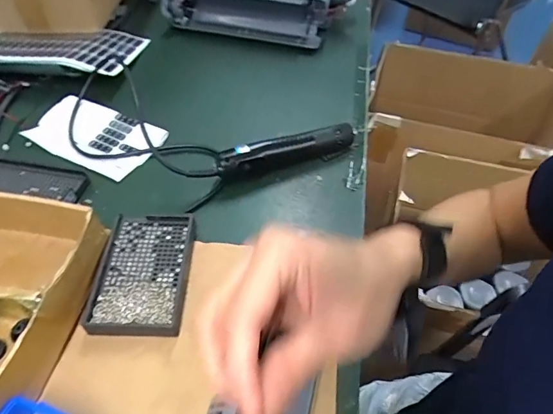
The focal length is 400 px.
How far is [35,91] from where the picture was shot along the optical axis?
64.9 cm

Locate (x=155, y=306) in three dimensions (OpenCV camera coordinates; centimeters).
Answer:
(-12.0, 9.9, 39.8)

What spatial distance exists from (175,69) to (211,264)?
26.46 inches

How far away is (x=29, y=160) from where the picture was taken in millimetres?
548

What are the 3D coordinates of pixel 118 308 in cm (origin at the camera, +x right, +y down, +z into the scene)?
(-15.5, 10.0, 39.4)

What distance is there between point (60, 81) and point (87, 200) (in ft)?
0.873

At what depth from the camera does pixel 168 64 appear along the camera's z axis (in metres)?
0.942

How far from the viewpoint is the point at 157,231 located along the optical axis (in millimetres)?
456

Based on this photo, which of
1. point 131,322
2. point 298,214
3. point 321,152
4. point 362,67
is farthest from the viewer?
point 362,67

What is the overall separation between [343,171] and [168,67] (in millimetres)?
597

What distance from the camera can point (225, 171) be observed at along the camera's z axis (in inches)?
19.68

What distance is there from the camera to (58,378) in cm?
36.4

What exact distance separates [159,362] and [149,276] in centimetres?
8.9

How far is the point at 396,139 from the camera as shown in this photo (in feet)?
3.502

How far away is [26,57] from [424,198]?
83.0cm

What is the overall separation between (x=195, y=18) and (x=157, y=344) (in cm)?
67.9

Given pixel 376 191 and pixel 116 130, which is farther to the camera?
pixel 376 191

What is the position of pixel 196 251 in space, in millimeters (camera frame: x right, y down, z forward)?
(-90, 50, 451)

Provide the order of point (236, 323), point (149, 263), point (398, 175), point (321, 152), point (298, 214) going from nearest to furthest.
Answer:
point (236, 323)
point (149, 263)
point (298, 214)
point (321, 152)
point (398, 175)

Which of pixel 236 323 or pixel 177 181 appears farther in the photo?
pixel 177 181

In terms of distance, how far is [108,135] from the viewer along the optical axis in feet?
1.915

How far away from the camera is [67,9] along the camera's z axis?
744 mm

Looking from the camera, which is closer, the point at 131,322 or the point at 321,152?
the point at 131,322
